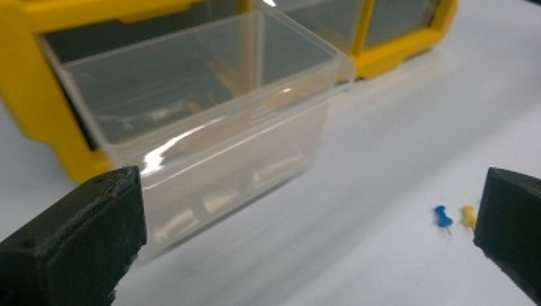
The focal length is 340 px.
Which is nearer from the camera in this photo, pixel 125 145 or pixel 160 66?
pixel 125 145

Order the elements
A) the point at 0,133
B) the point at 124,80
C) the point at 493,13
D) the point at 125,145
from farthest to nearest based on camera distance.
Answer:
the point at 493,13, the point at 0,133, the point at 124,80, the point at 125,145

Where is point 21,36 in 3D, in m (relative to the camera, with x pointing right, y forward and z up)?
(-0.108, 0.150, 0.051)

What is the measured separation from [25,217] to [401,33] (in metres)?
0.360

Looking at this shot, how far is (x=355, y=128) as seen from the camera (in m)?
0.289

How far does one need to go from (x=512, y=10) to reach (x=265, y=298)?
55.5cm

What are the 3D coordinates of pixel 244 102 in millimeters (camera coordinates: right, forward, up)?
(-10, 139, 21)

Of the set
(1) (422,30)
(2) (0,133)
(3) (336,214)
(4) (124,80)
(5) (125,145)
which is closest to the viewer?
(5) (125,145)

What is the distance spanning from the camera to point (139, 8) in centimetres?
17.7

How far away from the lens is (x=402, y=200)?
237mm

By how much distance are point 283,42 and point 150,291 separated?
15.9 centimetres

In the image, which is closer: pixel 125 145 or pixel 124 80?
pixel 125 145

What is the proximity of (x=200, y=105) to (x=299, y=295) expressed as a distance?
0.132 metres

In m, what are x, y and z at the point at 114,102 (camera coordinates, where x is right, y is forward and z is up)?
(-0.083, 0.184, 0.027)

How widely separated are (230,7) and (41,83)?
0.113 meters

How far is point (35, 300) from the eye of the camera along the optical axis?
2.17 inches

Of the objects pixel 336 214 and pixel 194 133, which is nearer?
pixel 194 133

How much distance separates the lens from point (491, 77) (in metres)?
0.358

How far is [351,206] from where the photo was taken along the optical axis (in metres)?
0.231

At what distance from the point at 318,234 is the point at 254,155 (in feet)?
0.234

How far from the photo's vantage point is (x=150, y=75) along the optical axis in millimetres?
187

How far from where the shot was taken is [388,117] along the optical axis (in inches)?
11.84

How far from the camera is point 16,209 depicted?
8.66 inches
